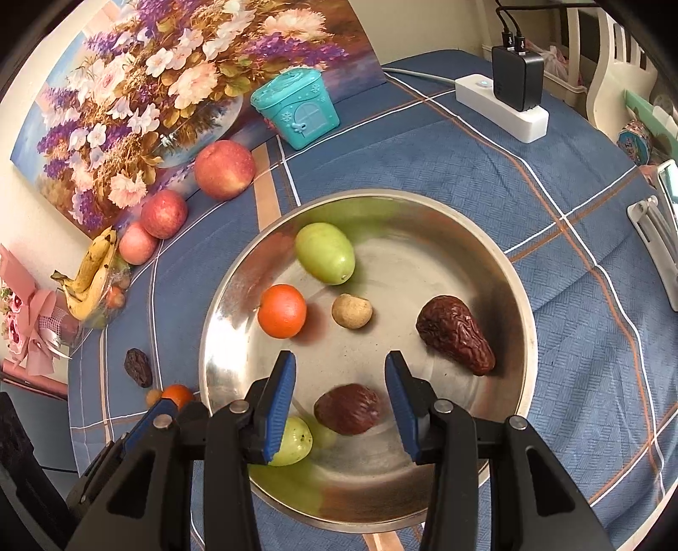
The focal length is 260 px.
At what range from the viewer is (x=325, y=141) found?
268 millimetres

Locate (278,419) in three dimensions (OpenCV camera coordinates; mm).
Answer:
(-21, 44, 81)

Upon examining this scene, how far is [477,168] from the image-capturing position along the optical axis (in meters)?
0.179

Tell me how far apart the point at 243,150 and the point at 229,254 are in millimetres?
133

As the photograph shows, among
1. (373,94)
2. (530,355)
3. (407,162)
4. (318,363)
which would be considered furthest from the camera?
(373,94)

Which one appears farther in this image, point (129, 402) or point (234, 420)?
point (129, 402)

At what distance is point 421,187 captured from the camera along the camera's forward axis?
0.193 m

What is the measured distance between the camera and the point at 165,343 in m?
0.255

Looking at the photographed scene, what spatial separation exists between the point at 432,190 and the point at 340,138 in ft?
0.458

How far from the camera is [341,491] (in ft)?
0.437

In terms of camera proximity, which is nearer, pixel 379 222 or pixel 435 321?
pixel 435 321

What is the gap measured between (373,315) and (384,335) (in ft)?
0.054

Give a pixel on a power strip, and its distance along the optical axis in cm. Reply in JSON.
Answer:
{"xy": [501, 108], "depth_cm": 17.5}

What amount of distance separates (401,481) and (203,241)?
309mm

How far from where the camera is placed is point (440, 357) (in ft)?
0.505

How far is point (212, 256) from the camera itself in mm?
261

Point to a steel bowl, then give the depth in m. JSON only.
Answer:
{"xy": [510, 273], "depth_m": 0.124}

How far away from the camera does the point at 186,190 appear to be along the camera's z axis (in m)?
0.346

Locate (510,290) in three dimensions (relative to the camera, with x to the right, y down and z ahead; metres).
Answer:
(0.096, 0.000, 0.122)

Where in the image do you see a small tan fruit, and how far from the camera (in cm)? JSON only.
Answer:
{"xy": [351, 311], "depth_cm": 16.5}
